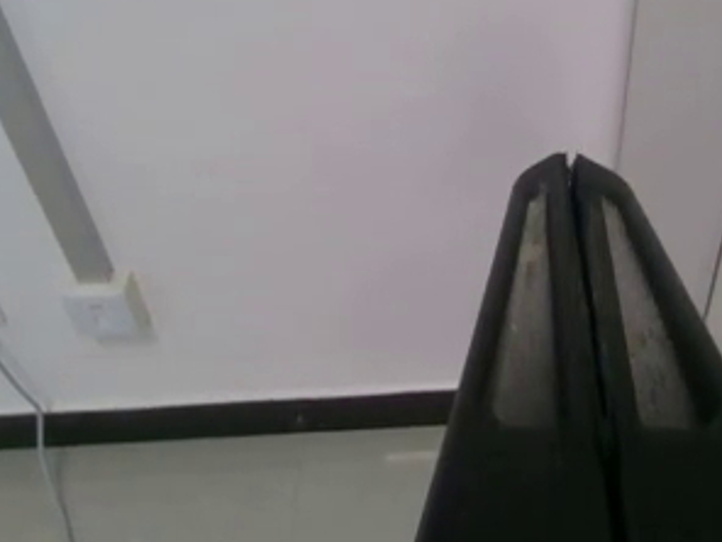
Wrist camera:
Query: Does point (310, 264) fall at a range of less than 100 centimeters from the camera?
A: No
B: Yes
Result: B: Yes
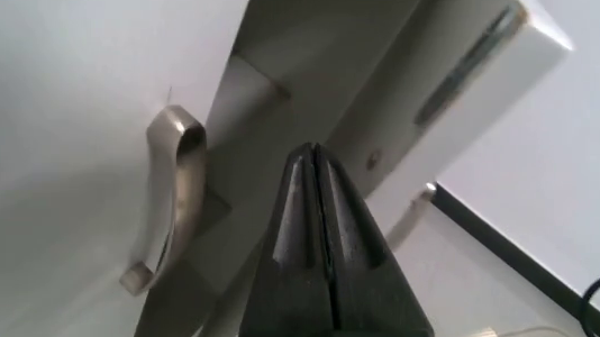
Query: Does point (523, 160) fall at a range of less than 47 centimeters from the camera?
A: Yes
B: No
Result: B: No
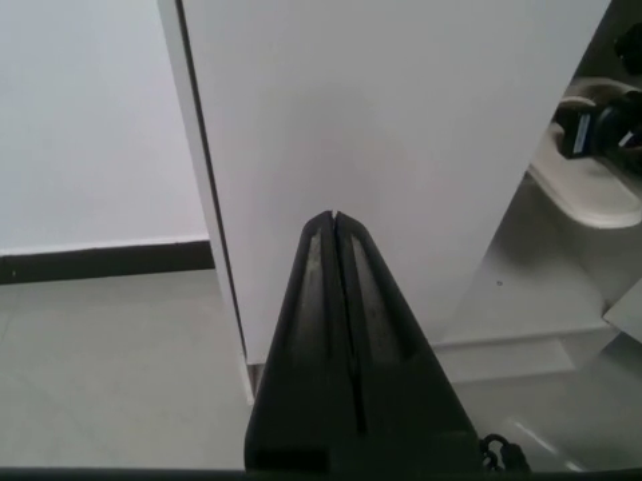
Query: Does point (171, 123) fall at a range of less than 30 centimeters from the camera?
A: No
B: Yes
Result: A: No
